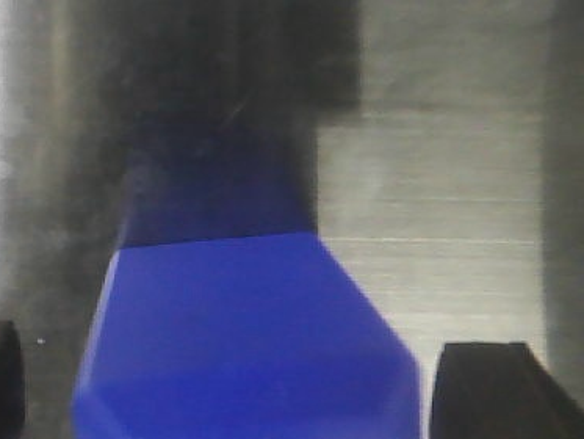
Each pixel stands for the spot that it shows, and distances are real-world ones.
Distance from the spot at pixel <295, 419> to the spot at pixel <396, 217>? 69 mm
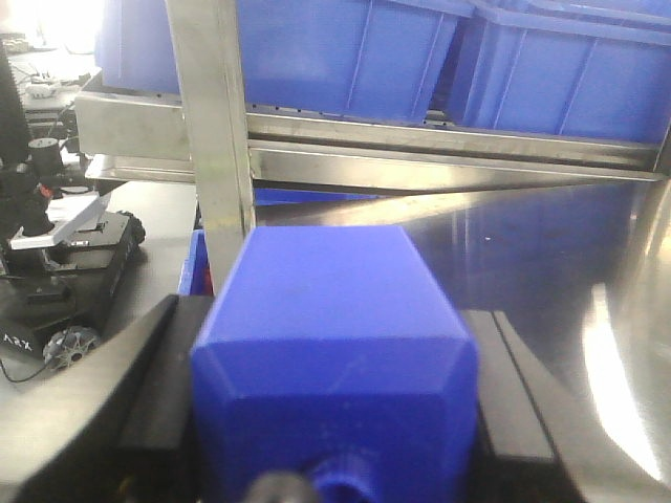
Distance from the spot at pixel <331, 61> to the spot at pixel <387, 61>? 75 mm
